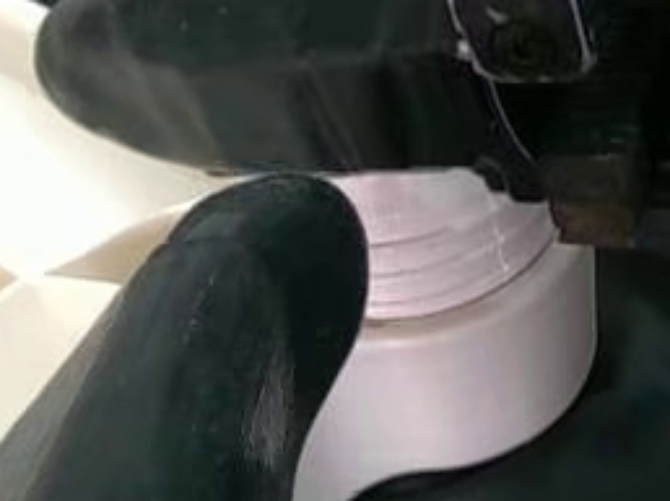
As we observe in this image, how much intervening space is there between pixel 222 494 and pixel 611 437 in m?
0.14

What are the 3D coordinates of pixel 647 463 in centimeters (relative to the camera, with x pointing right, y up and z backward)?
(5.6, -3.8, -18.7)

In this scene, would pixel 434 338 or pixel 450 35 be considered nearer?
pixel 450 35

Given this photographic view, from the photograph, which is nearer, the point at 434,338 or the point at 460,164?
the point at 460,164

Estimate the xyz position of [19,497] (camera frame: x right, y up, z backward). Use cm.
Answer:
(-1.8, -1.4, -6.4)

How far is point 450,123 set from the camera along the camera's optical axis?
10.5 cm

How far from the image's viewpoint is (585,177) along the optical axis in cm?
10.6

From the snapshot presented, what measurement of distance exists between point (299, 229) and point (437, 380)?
3.09 inches

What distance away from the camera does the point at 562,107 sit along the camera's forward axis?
0.11 m

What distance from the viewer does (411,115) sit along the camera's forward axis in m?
0.10

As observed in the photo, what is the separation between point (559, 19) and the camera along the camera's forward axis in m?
0.09

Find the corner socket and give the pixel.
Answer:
[455,346]

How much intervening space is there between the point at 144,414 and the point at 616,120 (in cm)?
5.9

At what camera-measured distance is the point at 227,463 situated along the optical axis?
0.216 ft

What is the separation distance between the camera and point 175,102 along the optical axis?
0.12 m

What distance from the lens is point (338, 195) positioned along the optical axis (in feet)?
0.35

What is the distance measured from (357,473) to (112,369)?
0.13 m
